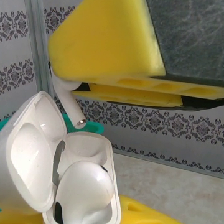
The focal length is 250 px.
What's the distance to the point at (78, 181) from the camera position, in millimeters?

Approx. 61 millimeters.

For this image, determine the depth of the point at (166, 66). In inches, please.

Approx. 2.8 inches.

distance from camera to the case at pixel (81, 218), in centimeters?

Approx. 6.2 centimeters.

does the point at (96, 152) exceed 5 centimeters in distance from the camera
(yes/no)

Yes.

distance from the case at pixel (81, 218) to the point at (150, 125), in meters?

Approx. 0.648 meters.

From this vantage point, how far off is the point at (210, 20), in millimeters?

Approx. 72 millimeters.

